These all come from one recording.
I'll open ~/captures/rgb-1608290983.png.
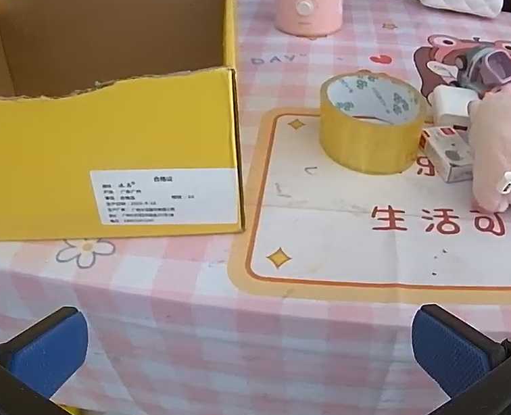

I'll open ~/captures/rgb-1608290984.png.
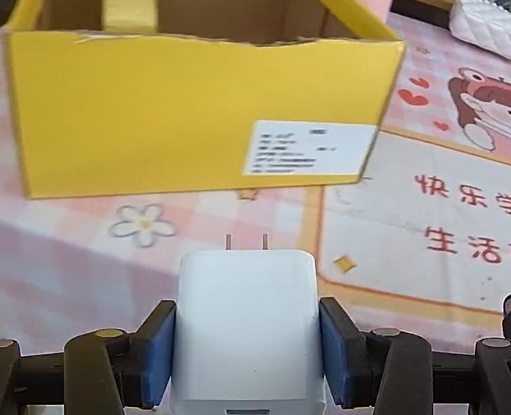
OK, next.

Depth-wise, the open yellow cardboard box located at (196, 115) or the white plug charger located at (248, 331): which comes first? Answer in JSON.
{"value": "white plug charger"}
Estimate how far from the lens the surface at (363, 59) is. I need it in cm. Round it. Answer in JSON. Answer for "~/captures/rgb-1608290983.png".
{"value_cm": 52}
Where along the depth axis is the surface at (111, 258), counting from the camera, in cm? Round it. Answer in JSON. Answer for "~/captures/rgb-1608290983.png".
{"value_cm": 31}
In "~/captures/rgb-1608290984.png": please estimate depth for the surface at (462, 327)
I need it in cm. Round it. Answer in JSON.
{"value_cm": 28}
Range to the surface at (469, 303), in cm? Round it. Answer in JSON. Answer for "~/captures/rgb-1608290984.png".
{"value_cm": 30}
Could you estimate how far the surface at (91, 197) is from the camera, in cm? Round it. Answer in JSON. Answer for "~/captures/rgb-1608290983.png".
{"value_cm": 30}
